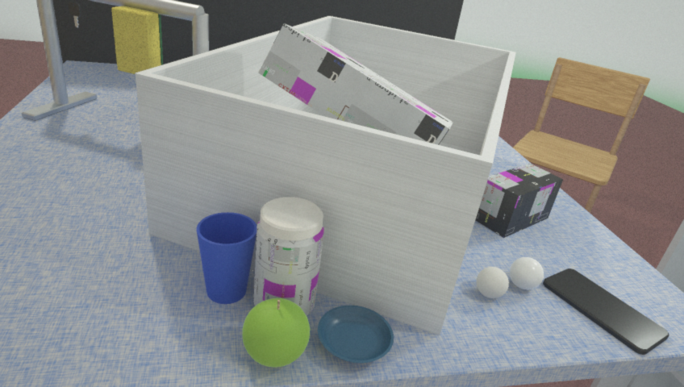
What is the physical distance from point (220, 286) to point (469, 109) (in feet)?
2.264

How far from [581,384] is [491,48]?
1309 millimetres

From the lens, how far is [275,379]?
46.7 cm

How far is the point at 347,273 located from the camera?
556mm

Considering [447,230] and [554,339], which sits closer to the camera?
[447,230]

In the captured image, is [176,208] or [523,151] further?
[523,151]

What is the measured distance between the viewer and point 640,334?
0.579 metres

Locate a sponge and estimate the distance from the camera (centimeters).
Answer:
(137, 39), 81.1 centimeters

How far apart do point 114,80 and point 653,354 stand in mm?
1193

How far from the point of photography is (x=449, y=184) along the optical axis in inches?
18.30

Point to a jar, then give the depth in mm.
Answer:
[289,251], 481 mm

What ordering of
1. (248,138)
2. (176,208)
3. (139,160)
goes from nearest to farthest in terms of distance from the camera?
(248,138)
(176,208)
(139,160)

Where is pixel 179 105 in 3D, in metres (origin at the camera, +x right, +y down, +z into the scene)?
(-0.183, -0.099, 0.536)

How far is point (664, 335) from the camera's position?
1.913 ft

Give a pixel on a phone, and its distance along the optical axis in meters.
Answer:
[606,310], 0.611 meters

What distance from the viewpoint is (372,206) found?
19.91 inches

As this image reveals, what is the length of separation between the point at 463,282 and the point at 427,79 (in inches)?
20.63

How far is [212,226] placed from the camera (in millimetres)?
546

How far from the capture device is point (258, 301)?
1.739 feet

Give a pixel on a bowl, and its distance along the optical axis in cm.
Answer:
(355, 334), 52.7 cm

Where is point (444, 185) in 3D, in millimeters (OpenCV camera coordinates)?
(100, -8, 467)
